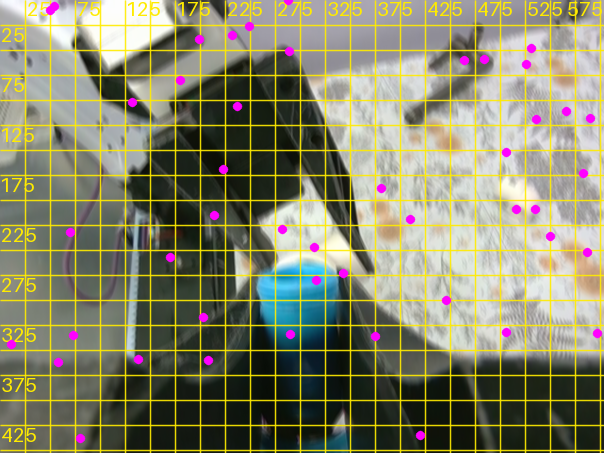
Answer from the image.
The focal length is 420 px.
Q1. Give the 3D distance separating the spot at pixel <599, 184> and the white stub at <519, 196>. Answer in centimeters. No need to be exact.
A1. ~13 cm

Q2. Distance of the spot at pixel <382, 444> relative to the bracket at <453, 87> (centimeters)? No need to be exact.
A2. ~73 cm

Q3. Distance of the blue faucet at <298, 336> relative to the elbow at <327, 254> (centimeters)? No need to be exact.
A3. ~12 cm

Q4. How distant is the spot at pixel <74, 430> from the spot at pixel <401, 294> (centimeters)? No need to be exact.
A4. ~55 cm

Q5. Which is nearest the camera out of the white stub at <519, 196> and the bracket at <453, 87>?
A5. the white stub

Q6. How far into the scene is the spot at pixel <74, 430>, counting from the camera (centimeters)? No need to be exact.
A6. ~3 cm

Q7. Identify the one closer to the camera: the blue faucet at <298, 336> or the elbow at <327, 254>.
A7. the blue faucet

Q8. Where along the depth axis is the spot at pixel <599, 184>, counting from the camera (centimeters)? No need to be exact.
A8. ~58 cm

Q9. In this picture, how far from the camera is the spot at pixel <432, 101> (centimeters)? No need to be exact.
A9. ~68 cm

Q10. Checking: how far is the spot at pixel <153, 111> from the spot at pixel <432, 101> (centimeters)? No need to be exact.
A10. ~57 cm

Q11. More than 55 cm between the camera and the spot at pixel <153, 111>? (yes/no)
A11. no

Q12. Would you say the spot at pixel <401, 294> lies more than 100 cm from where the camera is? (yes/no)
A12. no

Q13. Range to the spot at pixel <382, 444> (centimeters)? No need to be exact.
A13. ~6 cm

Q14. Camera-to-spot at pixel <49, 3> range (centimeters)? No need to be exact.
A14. ~33 cm

